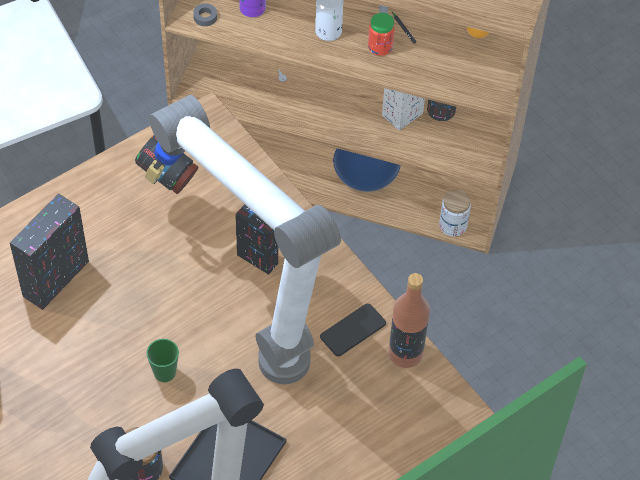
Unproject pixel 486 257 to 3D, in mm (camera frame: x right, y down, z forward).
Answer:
(450, 47, 4506)

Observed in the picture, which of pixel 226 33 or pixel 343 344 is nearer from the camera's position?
pixel 343 344

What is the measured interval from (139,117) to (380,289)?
1303 mm

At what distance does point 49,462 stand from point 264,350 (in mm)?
503

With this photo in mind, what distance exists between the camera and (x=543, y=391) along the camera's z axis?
3.052 metres

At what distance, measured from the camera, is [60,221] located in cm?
352.4

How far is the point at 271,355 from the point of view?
3.489 m

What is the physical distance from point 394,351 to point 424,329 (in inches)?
4.32

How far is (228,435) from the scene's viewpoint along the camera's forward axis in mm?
2872

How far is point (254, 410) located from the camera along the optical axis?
9.211ft

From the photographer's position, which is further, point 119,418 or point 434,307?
point 434,307

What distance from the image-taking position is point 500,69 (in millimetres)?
4095

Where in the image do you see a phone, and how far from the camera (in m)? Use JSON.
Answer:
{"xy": [353, 329], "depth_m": 3.639}

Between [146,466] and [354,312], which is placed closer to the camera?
[146,466]

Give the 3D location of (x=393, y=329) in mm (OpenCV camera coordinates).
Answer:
(155, 188, 3506)

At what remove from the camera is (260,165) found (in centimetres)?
388.6

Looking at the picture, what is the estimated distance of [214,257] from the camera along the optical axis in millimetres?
3744

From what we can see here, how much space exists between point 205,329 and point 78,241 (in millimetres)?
337
